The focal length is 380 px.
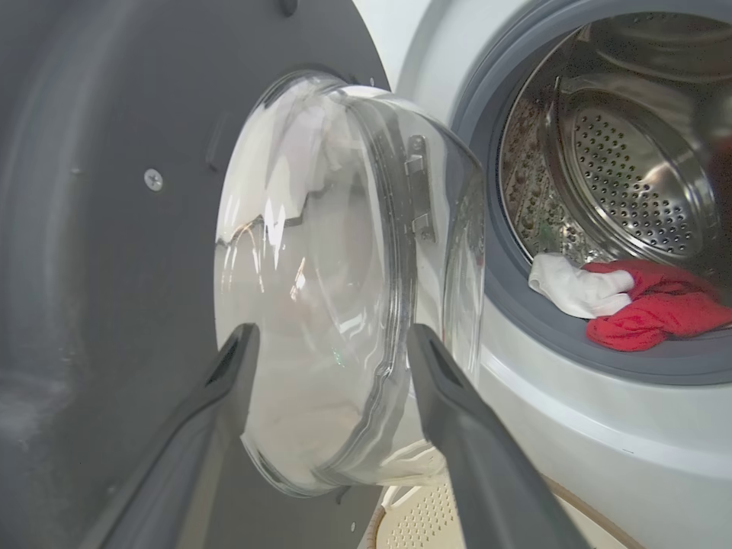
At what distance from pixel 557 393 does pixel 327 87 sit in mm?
413

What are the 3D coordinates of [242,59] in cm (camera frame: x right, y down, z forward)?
(-5.9, -10.2, 17.7)

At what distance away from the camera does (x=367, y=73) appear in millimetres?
308

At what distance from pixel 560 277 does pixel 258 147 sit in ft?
1.347

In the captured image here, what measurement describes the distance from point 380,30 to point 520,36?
14.9 cm

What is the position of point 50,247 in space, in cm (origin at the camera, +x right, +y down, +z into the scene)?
(-9.3, -0.9, 9.9)

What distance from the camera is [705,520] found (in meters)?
0.345

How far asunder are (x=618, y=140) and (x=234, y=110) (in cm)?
67.4

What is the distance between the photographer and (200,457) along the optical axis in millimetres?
64

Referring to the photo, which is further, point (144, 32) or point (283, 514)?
point (283, 514)

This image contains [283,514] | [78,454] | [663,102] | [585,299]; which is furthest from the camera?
[663,102]

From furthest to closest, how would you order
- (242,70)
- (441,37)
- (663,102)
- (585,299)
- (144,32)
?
(663,102) > (585,299) > (441,37) > (242,70) > (144,32)

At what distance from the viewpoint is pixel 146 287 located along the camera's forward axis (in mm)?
125

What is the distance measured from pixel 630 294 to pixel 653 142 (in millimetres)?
320

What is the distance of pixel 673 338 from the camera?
1.234ft

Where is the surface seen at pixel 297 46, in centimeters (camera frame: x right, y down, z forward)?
(-4.0, -13.1, 22.0)

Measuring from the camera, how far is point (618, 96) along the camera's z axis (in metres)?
0.617

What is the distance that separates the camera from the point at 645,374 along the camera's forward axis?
0.358m

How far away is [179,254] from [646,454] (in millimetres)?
456

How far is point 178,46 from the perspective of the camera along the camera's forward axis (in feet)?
0.469

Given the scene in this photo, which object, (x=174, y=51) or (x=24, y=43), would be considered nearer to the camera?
(x=24, y=43)

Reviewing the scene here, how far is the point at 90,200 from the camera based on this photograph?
10.9 cm
